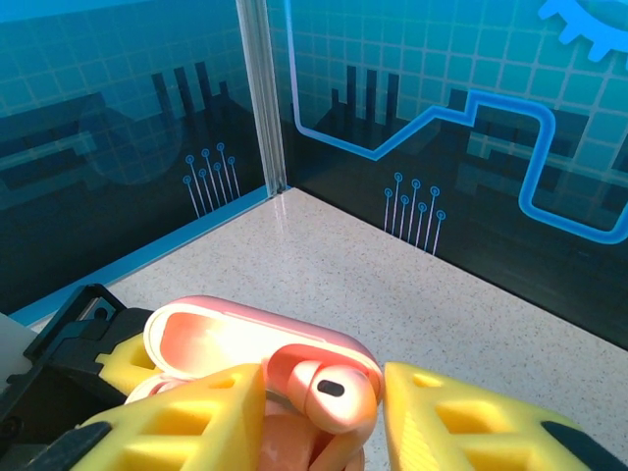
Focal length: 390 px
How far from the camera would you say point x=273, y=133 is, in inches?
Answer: Roughly 34.3 inches from the viewpoint.
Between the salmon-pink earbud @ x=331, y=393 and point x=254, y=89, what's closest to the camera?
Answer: Should be the salmon-pink earbud @ x=331, y=393.
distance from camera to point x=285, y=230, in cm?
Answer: Approximately 78.5 centimetres.
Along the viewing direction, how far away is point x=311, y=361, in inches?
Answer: 3.7 inches from the camera.
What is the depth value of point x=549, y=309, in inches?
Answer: 22.9 inches, roughly.
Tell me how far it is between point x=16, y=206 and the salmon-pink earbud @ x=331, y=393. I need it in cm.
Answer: I get 70.5 centimetres.
